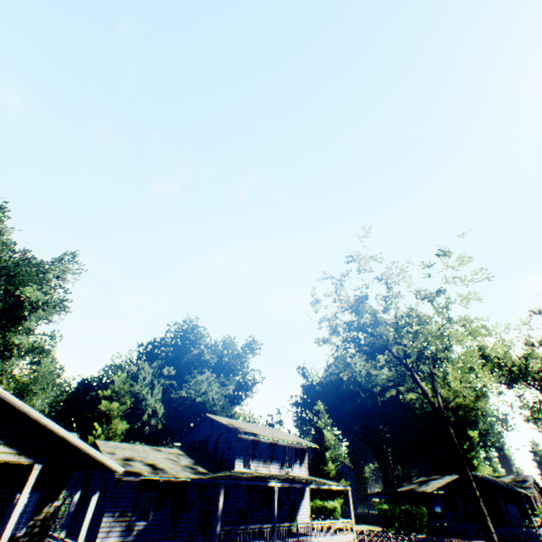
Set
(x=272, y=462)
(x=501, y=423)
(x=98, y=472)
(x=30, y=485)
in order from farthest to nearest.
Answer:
(x=501, y=423) > (x=272, y=462) > (x=98, y=472) > (x=30, y=485)

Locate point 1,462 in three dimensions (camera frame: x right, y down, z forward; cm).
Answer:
(-1078, 766, 1083)

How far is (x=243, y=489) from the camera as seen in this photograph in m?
23.7

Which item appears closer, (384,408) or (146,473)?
(146,473)

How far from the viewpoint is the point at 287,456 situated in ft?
105

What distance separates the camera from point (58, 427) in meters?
11.1

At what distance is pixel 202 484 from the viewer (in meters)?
21.6

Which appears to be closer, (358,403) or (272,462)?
(272,462)

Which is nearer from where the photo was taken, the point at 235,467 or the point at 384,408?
the point at 235,467

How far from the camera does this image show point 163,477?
1883cm

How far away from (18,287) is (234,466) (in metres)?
37.0

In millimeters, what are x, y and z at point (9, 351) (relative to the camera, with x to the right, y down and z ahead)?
(-31573, 9774, 32750)

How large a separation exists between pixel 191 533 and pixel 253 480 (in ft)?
20.0

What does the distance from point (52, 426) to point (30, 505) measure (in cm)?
1173

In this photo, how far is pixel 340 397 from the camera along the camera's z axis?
70.1m

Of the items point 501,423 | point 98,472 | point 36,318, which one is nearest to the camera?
point 98,472

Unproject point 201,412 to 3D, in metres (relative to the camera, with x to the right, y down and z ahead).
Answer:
(-11.33, 23.28, 44.47)

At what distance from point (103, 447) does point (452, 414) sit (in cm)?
6446

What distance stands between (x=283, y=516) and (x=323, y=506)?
24897 mm

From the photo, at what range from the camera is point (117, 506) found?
17438mm

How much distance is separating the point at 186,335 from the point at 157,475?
3255 cm

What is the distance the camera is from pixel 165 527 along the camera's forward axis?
18.7 meters

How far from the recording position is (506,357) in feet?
140
